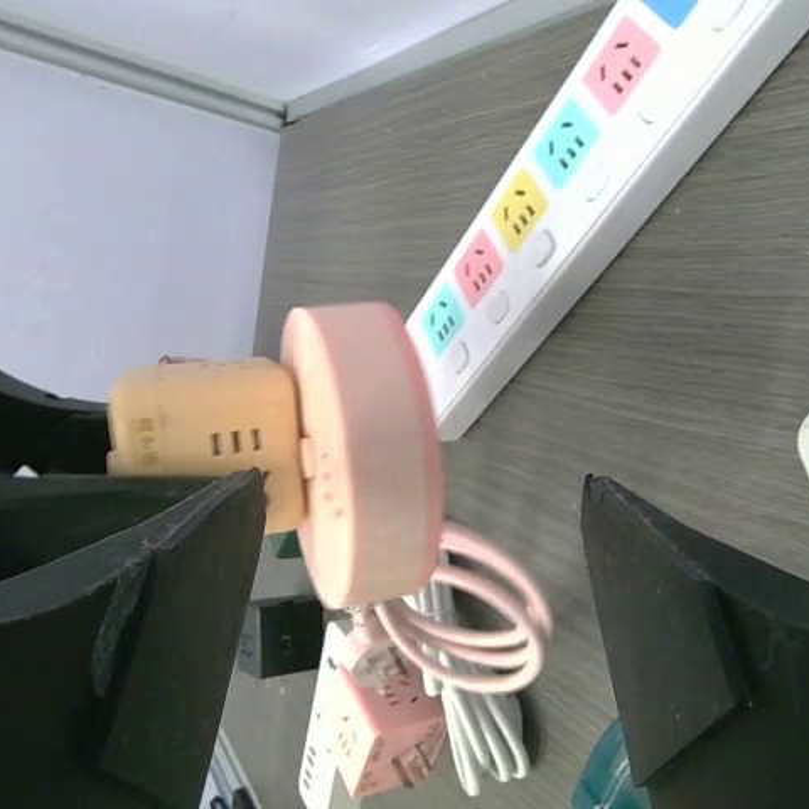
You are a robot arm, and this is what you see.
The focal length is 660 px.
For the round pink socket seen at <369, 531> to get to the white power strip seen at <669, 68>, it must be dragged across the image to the right.
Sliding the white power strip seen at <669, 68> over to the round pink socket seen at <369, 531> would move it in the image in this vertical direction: down.
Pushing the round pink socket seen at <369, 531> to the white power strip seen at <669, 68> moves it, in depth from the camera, farther
